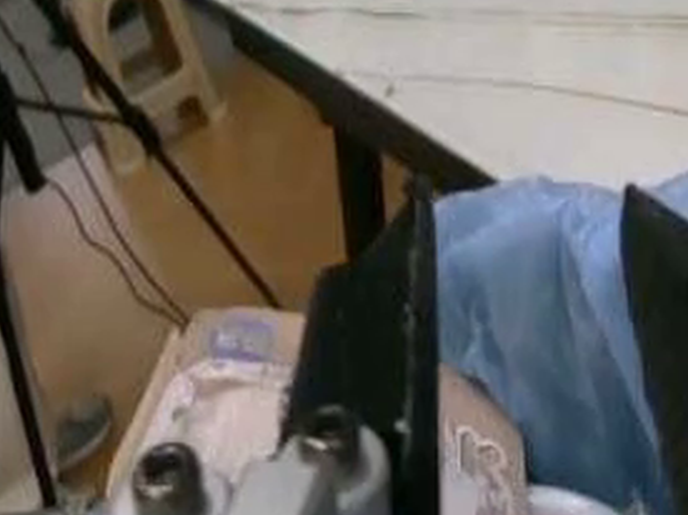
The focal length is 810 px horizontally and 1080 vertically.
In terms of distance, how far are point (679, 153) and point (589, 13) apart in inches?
6.49

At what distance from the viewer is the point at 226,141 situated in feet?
8.79

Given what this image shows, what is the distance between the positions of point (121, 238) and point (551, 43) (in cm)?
204.8

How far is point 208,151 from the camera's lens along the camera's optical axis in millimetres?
2680

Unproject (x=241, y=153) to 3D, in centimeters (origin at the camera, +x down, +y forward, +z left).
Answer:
(-24.3, 258.3, 31.1)

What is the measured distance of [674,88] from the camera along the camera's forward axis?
0.42m

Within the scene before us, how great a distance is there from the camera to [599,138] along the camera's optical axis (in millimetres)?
415

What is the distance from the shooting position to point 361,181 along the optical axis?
82.8 centimetres

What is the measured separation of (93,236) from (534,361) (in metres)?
2.41

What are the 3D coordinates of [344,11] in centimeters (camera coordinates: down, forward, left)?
(-15.2, 67.3, -0.1)

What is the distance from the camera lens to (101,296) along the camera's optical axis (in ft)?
7.33

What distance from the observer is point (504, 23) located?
557mm

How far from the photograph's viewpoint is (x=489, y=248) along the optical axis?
0.24 m

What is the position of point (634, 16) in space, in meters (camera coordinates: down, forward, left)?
(-0.116, 0.501, -0.186)

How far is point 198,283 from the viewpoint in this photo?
6.997 ft
